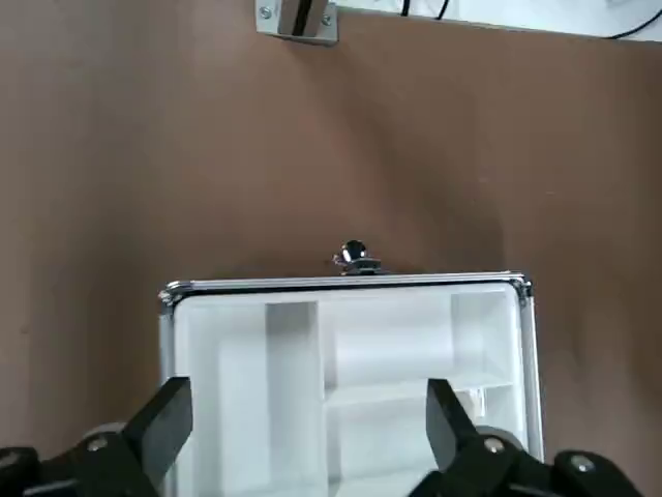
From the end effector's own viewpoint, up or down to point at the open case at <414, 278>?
Up.
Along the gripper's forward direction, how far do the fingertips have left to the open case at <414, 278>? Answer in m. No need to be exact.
Roughly 0.12 meters.
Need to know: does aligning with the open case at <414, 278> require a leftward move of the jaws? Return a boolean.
False
